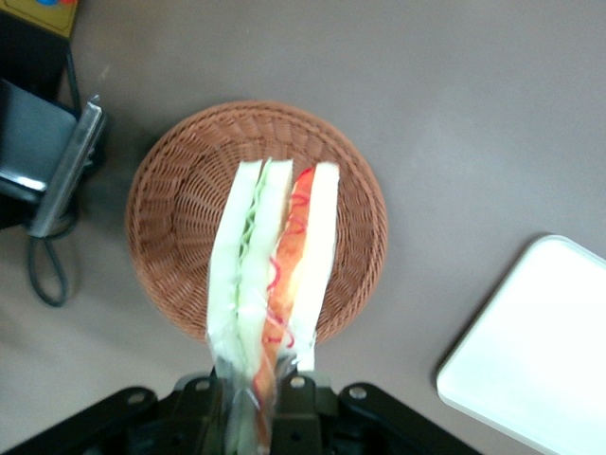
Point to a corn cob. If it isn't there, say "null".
null

depth from camera for the sandwich
If it isn't there, say "null".
approx. 14 centimeters

At which pixel can you see the reddish-brown wicker basket, and how far away, in centimetres? If it isn't there, say "null".
(180, 213), 45 centimeters

At which pixel can you see any tray, and how far away, in centimetres? If it isn't there, say "null".
(530, 351), 50 centimeters

The surface at (251, 92) — depth?
approx. 42 centimeters

how far away is the surface at (28, 137) from the surface at (508, 162)
approx. 53 centimeters

